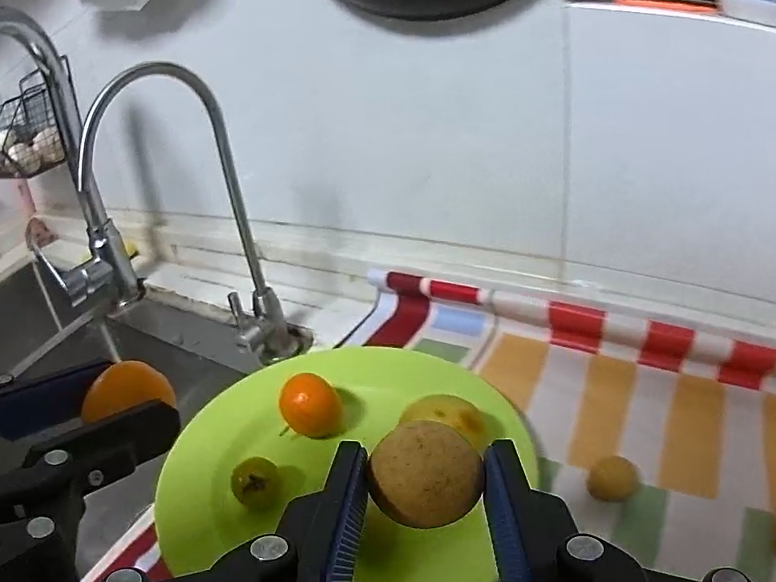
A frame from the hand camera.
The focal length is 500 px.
[request] In the picture, is the round brown fruit at pixel [426, 474] further left or further right than the small brown fruit at pixel [613, 478]?
A) right
B) left
[reply] B
[request] Moving the small green fruit at pixel [254, 481] horizontally to reach the small brown fruit at pixel [613, 478]: right or left?
A) left
B) right
[reply] B
[request] In the camera view, which way is the small mandarin from the small brown fruit at pixel [613, 478]: left or right?
A) right
B) left
[reply] B
[request] is the small brown fruit at pixel [613, 478] farther from the camera than the round brown fruit at pixel [426, 474] or closer? choose one please
A) farther
B) closer
[reply] A
[request] Is the width of the small mandarin smaller than 2 cm?
A) Yes
B) No
[reply] B
[request] If the small green fruit at pixel [254, 481] is the reference, is the round brown fruit at pixel [426, 474] farther from the camera or closer?
A) closer
B) farther
[reply] A
